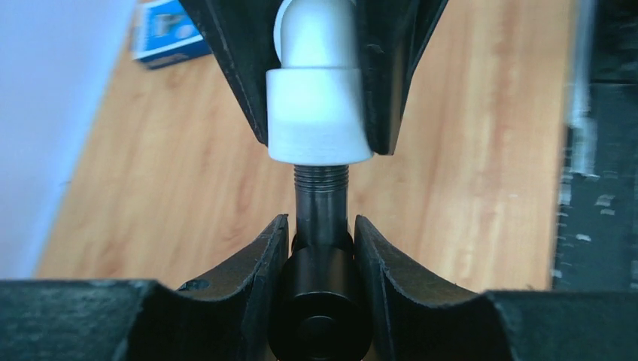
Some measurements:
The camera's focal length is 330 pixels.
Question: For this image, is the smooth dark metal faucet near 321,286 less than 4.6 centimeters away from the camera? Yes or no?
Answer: No.

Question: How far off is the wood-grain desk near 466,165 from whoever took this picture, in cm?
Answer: 36.5 centimeters.

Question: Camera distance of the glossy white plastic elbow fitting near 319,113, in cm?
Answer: 9.7 centimeters.

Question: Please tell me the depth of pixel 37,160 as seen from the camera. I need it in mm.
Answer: 525 millimeters.

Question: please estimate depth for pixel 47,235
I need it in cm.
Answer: 53.8 centimeters.

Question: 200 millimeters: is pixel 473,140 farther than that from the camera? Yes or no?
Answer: Yes.

